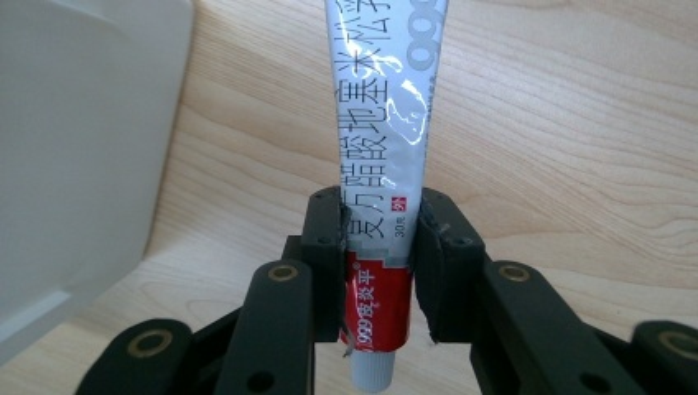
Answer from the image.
Of the spot at pixel (228, 323) and the spot at pixel (616, 37), the one with the larger depth is the spot at pixel (616, 37).
Of the spot at pixel (93, 94) and the silver-and-red tube at (382, 139), the one with the larger depth is the spot at pixel (93, 94).
Of the spot at pixel (581, 116) and the spot at pixel (389, 331), the one with the larger depth is the spot at pixel (581, 116).
Of the spot at pixel (621, 336) and the spot at pixel (422, 229), the one with the larger depth is the spot at pixel (621, 336).
